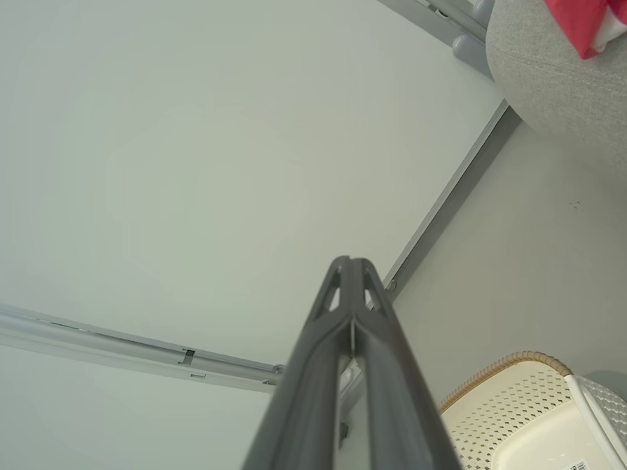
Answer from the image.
(1) What's the camera's distance to the spot at (x=218, y=298)? (Unit: centimeters)
Solution: Depth: 90.4 cm.
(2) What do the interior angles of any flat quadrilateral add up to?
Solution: They add up to 360 degrees.
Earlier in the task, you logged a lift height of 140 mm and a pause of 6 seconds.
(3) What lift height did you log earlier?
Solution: 140 mm
(4) From where this photo was taken, how far away is the point at (x=600, y=15)? (Unit: centimeters)
Solution: Maybe 17.6 cm.
(5) Determine the distance from the spot at (x=141, y=403) to the point at (x=600, y=15). (Unit: centimeters)
Solution: ~99.0 cm
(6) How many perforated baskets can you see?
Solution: One
(7) please estimate depth for the spot at (x=356, y=174)
(Unit: centimeters)
Solution: About 74.7 cm.
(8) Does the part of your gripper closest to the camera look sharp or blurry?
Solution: Somewhat blurry
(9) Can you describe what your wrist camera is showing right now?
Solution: Large pale panels with metal rails fill much of the tilted view, next to a plain grey surface. A cream perforated basket with a tan rim sits near the bottom right, and a grey padded-looking object with something red and white on it is at the top right. My grey gripper reaches in from the bottom edge.
